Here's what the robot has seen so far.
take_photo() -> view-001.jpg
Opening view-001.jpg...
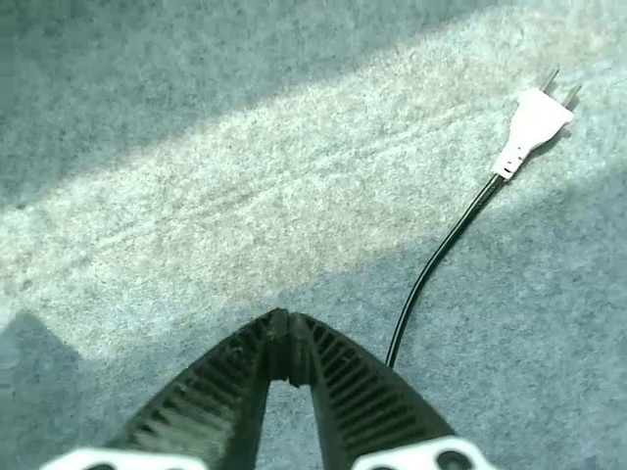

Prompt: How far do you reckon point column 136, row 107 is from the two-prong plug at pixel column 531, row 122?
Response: I get 7.1in.

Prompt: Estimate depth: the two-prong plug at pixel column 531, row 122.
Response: Maybe 7.9in.

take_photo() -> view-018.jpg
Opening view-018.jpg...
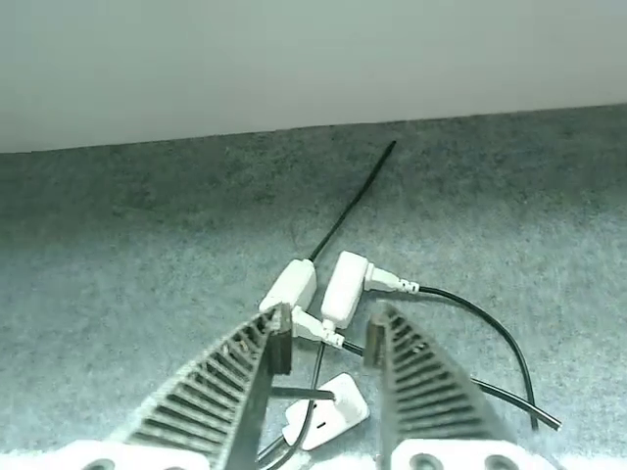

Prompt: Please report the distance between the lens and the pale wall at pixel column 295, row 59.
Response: About 12.9in from the camera.

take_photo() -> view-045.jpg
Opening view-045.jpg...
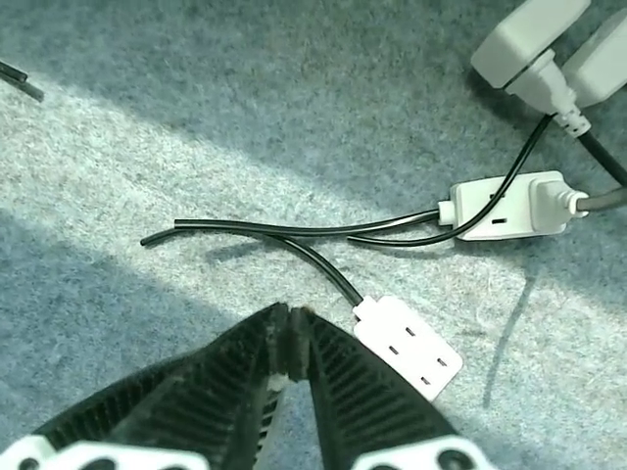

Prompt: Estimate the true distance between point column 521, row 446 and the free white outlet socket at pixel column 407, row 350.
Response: The distance is about 3.1in.

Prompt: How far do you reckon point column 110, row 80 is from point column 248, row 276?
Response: I'd say 4.3in.

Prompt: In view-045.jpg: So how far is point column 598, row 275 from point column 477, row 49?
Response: approx 4.7in

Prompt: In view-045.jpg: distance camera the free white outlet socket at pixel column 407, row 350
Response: Somewhere near 8.6in.

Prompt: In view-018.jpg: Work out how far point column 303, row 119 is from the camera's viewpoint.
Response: It's 15.3in away.

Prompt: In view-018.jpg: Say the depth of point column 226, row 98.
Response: I'd say 14.3in.

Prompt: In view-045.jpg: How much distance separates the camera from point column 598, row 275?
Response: Looks like 8.2in.

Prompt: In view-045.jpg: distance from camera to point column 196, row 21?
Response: Depth: 7.7in.

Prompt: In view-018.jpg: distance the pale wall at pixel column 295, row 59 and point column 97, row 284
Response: Straight line: 9.3in.

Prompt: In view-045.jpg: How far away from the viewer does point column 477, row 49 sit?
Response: It's roughly 7.7in from the lens.

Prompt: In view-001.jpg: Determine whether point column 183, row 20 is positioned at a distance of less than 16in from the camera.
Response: Yes

